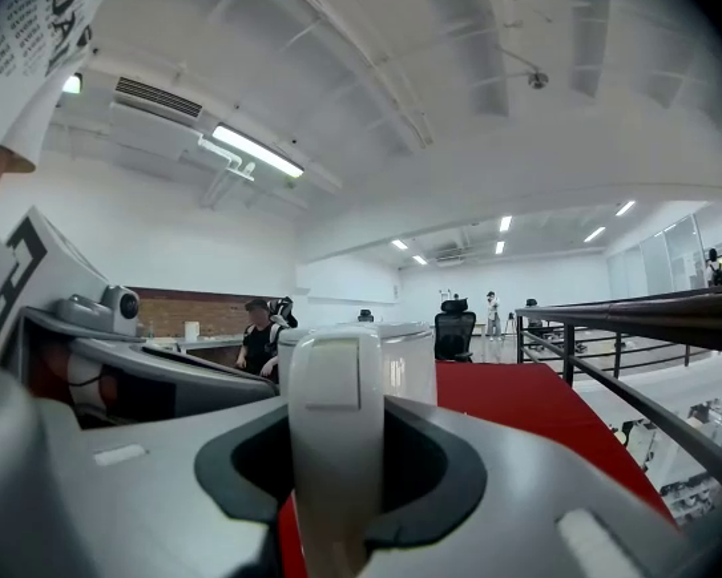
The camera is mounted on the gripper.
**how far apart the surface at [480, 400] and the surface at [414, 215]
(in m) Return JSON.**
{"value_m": 2.34}

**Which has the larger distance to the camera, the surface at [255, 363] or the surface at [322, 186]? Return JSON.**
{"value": "surface at [322, 186]"}

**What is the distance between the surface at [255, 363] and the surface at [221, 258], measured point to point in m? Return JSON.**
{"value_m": 1.83}

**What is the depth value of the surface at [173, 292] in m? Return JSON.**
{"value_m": 1.99}

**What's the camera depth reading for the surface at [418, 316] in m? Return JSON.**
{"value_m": 5.57}

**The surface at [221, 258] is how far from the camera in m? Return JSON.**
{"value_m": 2.53}

